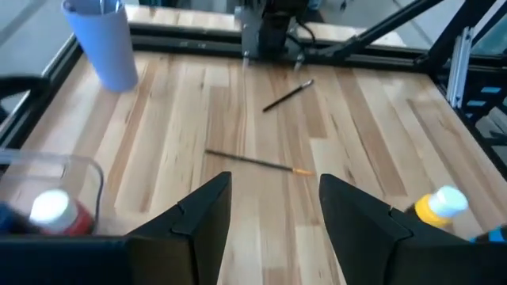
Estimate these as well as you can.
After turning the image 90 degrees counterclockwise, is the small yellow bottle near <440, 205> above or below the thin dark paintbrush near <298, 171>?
Above.
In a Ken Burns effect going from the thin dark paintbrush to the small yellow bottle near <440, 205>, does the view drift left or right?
Right.
